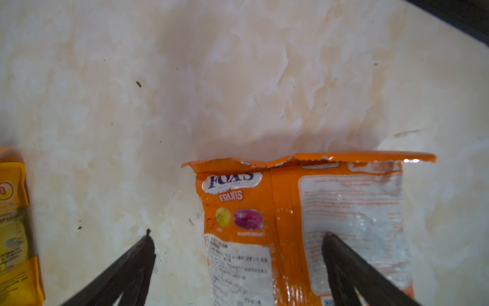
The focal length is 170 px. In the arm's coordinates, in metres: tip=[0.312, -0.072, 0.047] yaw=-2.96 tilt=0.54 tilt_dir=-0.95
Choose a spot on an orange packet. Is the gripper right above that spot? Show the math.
Orange packet: pixel (274, 204)
Where the gripper would land: (238, 235)
Error right in the image ≈ 0.021 m
Error up in the image ≈ 0.020 m
Image right, in the arm's axes = (cos(yaw), sin(yaw)) = (cos(-2.96), sin(-2.96)) = (-0.984, -0.181)
Image up, in the arm's axes = (-sin(yaw), cos(yaw)) = (0.181, -0.984)
Move = error right * image right + error up * image up = 0.021 * (-0.984, -0.181) + 0.020 * (0.181, -0.984) = (-0.017, -0.023) m
Target = tip + move = (0.312, -0.072) + (-0.017, -0.023) = (0.295, -0.095) m
Distance to move = sqrt((-0.017)^2 + (-0.023)^2) = 0.029 m
Lined up (within 0.02 m)? 0.029 >= 0.02, so no
